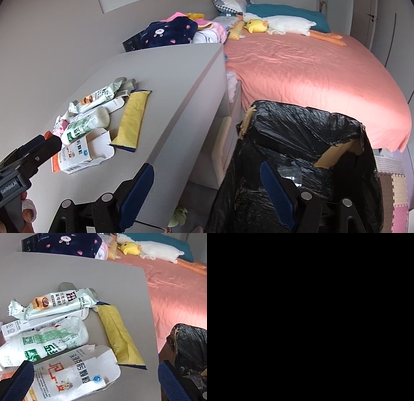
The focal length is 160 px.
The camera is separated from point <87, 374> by 0.165 metres.
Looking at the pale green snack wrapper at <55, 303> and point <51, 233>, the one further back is point <51, 233>.
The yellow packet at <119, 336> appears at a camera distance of 0.233 metres.
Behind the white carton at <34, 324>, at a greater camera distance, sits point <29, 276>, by 0.162 metres.
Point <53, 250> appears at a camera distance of 0.612 metres.
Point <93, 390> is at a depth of 0.164 metres.
